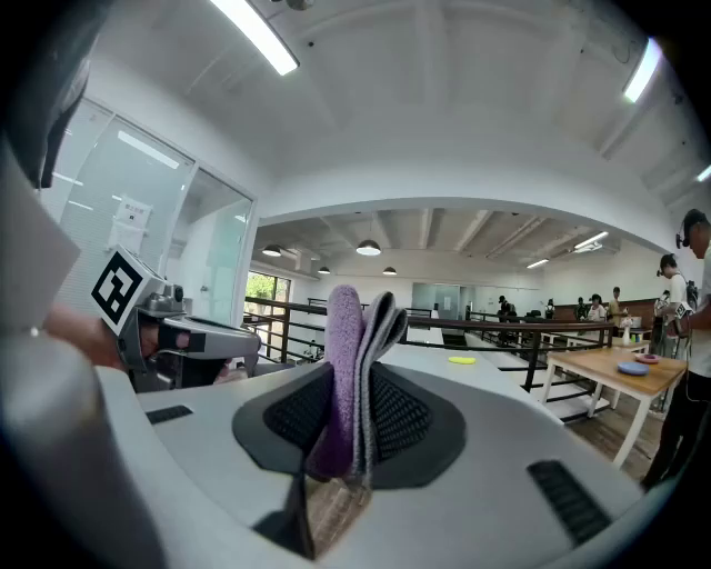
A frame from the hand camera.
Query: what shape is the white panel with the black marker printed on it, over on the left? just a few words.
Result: roughly square
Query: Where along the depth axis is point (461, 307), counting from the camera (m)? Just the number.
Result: 6.21
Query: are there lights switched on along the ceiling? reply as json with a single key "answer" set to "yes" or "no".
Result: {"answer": "yes"}
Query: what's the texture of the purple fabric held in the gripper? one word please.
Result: fuzzy
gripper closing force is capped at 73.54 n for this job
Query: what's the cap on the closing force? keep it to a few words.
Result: 73.54 n
